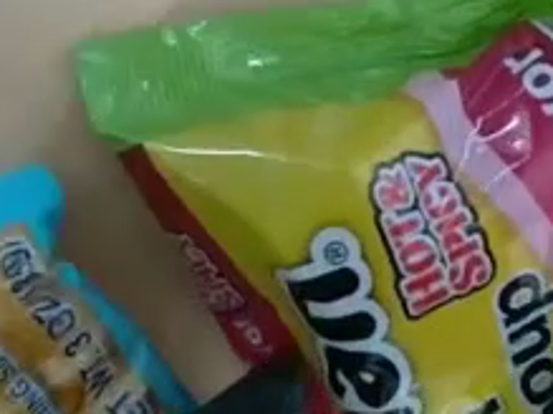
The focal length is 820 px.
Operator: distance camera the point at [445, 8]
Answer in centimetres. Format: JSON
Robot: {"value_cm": 10.0}
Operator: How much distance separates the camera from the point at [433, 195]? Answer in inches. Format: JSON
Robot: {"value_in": 3.6}
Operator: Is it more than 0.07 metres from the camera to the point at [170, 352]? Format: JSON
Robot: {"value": true}
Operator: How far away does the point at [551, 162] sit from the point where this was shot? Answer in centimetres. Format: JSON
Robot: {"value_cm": 9.2}
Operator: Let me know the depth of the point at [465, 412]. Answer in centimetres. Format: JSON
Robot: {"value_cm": 9.4}
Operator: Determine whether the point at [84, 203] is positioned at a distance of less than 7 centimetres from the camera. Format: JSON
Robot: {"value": false}
